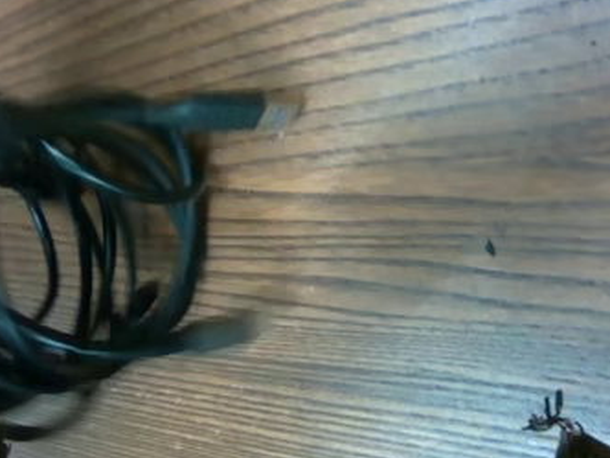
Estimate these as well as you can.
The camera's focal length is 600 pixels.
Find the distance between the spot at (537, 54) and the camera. The spot at (537, 54) sits about 17 cm away.
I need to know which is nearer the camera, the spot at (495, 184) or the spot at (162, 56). The spot at (495, 184) is nearer the lens.
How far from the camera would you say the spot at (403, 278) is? 20 cm from the camera.
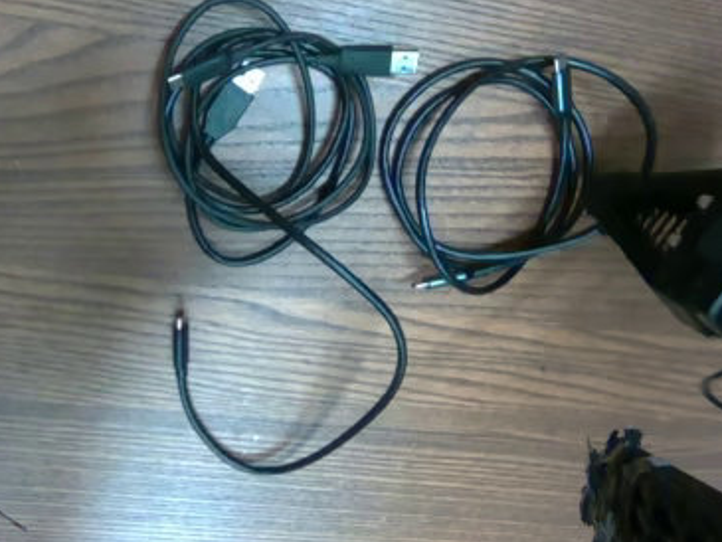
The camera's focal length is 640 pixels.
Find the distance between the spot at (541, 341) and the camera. The spot at (541, 341) sits about 40 cm away.
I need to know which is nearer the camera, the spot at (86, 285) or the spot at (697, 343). The spot at (86, 285) is nearer the lens.
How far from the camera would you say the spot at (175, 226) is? 32 cm from the camera.
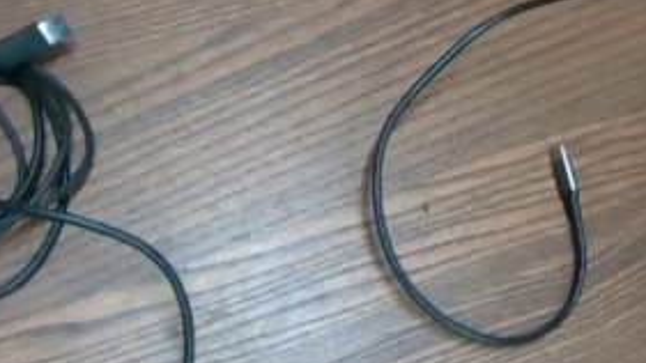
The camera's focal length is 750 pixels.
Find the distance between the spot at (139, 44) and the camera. The spot at (139, 44) sits about 42 cm away.
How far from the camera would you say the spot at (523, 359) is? 39 cm from the camera.
